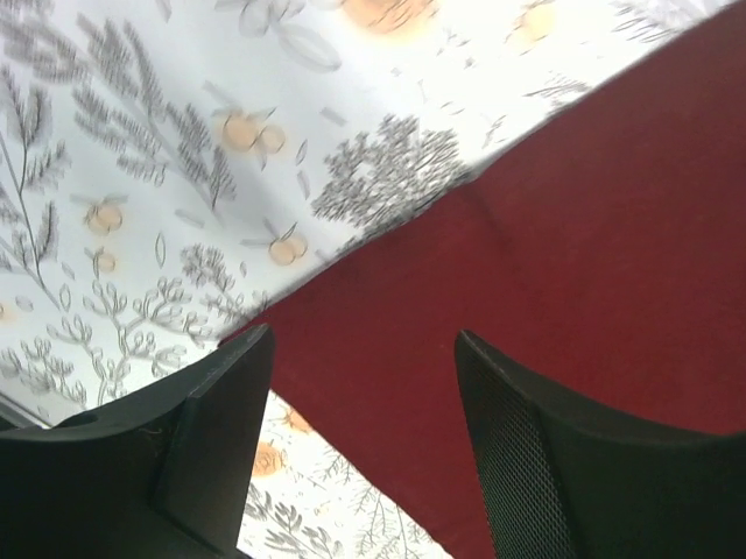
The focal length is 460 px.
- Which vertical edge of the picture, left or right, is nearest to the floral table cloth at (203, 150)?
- left
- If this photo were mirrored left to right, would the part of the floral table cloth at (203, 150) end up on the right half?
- yes
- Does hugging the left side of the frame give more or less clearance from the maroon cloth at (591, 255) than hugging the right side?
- more
